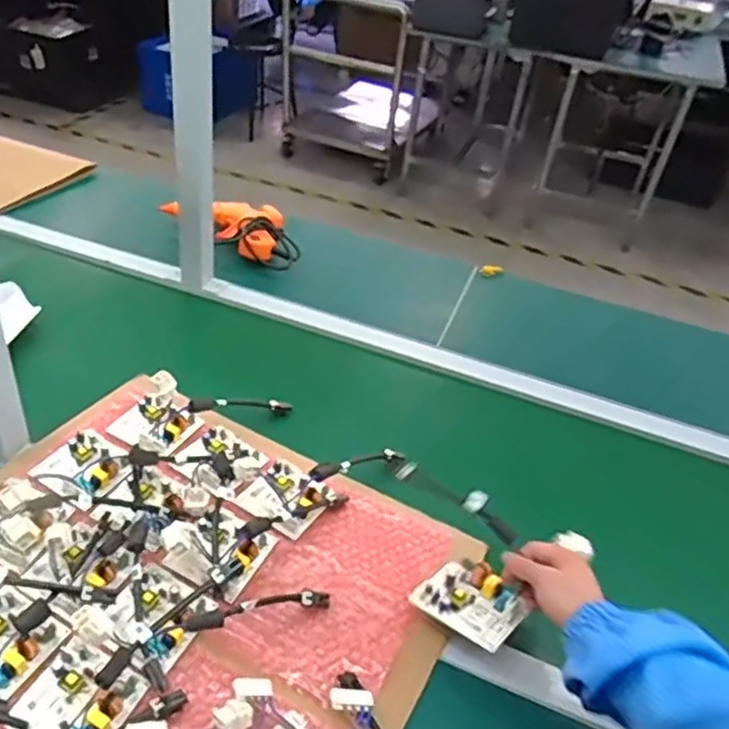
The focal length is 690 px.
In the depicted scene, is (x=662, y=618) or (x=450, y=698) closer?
(x=662, y=618)

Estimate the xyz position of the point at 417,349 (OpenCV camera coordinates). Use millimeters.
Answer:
(77, -23, 1042)

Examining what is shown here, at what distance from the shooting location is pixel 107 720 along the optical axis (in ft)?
1.769

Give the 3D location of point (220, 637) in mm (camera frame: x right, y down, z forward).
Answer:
(-132, 250, 621)

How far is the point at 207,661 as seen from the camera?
604mm

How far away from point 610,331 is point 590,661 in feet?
2.661

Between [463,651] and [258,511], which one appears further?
[258,511]

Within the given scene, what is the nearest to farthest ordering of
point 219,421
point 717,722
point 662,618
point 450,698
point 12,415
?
point 717,722 → point 662,618 → point 450,698 → point 12,415 → point 219,421

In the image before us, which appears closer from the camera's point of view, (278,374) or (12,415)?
(12,415)

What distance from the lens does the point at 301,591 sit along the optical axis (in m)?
0.681

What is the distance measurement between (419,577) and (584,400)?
0.419 meters

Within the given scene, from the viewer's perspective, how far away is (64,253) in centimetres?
112.6

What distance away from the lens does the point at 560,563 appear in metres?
0.632

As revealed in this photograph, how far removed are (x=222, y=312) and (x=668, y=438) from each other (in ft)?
2.292

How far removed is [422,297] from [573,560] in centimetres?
72.1

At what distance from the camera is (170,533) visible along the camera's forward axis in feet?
2.079

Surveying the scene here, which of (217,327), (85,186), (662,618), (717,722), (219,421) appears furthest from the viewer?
(85,186)

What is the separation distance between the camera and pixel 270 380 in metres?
1.195

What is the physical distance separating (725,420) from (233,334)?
86.8 cm

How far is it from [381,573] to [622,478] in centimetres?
48.0

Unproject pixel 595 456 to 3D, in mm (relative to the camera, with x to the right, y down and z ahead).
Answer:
(331, 133, 1039)

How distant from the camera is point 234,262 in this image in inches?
44.25

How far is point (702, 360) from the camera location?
1237mm
